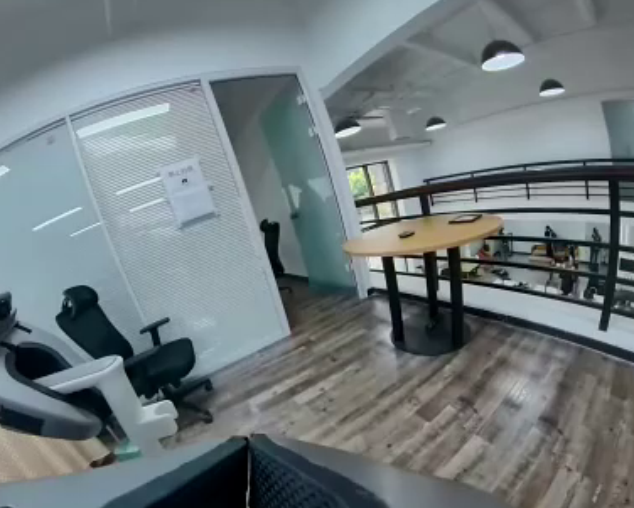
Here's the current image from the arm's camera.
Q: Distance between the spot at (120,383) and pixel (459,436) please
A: 1.29m.
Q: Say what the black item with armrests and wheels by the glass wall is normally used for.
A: Sitting on
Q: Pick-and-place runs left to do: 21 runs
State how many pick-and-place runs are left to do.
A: There are 21 pick-and-place runs left to do.
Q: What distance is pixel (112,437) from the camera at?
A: 1.03m.
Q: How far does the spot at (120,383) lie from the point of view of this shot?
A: 0.13m.
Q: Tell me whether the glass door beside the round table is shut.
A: No, it's open
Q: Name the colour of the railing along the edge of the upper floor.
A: Black
